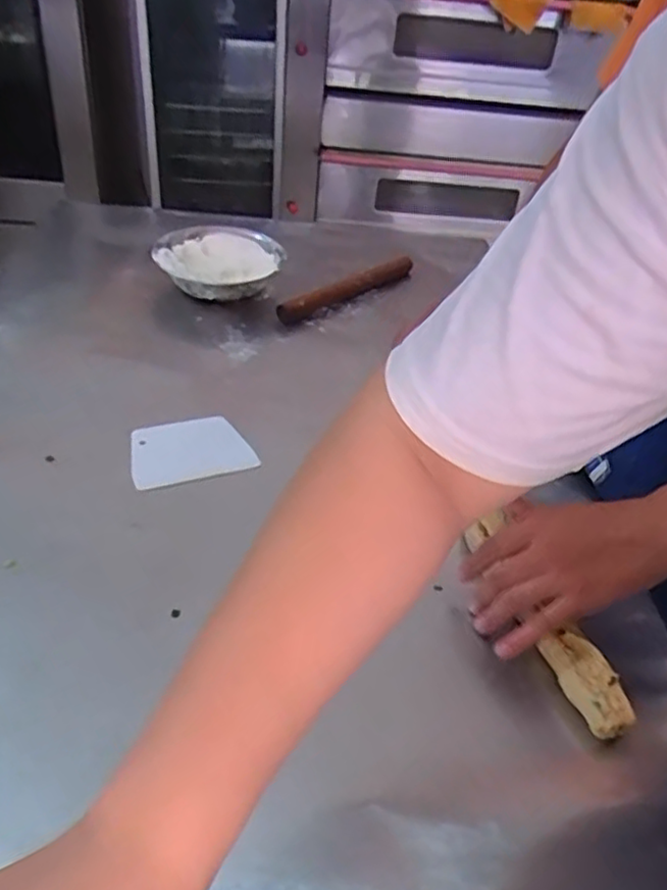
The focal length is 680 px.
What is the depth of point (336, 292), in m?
1.020
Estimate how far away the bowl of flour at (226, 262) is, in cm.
99.3
